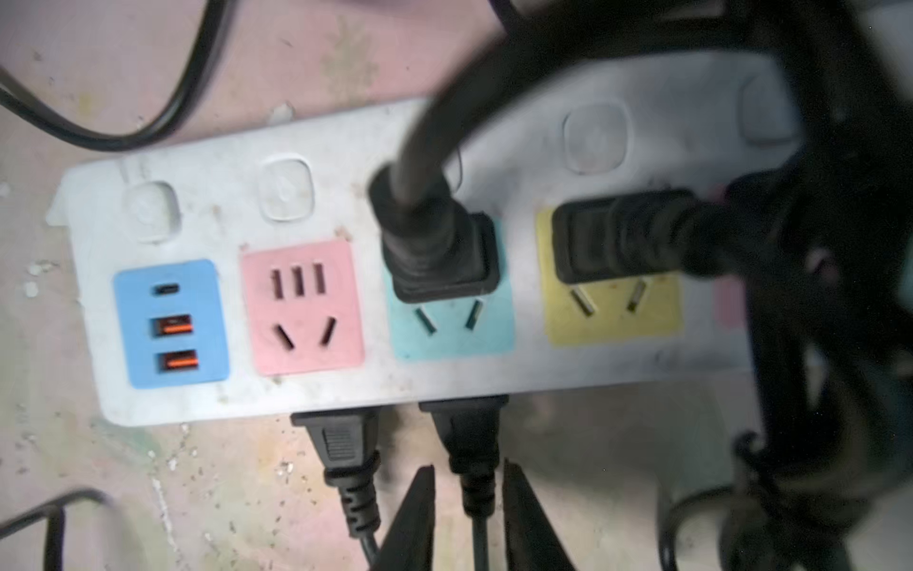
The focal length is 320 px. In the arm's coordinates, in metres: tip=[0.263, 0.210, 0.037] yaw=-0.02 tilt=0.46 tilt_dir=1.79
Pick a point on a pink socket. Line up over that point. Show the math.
Pink socket: pixel (301, 307)
Where the gripper would land: (462, 469)
Error right in the picture ≈ -0.045 m
Error up in the picture ≈ 0.047 m
Picture right, in the arm's axes = (cos(yaw), sin(yaw)) = (cos(-0.02), sin(-0.02)) = (1.000, -0.020)
Picture up, in the arm's axes = (-sin(yaw), cos(yaw)) = (0.020, 1.000)
Move = error right × picture right + error up × picture up = -0.045 × (1.000, -0.020) + 0.047 × (0.020, 1.000) = (-0.044, 0.048) m
New position = tip + move = (0.263, 0.210) + (-0.044, 0.048) = (0.219, 0.258) m
Distance to move = √((-0.044)² + 0.048²) = 0.065 m
Already lined up (within 0.02 m)? 0.065 ≥ 0.02, so no
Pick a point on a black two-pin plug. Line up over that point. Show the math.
Black two-pin plug: pixel (466, 425)
Where the gripper would land: (462, 469)
Error right in the picture ≈ 0.002 m
Error up in the picture ≈ 0.013 m
Picture right, in the arm's axes = (cos(yaw), sin(yaw)) = (cos(-0.02), sin(-0.02)) = (1.000, -0.020)
Picture up, in the arm's axes = (-sin(yaw), cos(yaw)) = (0.020, 1.000)
Move = error right × picture right + error up × picture up = 0.002 × (1.000, -0.020) + 0.013 × (0.020, 1.000) = (0.002, 0.013) m
New position = tip + move = (0.263, 0.210) + (0.002, 0.013) = (0.265, 0.223) m
Distance to move = √(0.002² + 0.013²) = 0.013 m
Already lined up (within 0.02 m)? 0.013 < 0.02, so yes
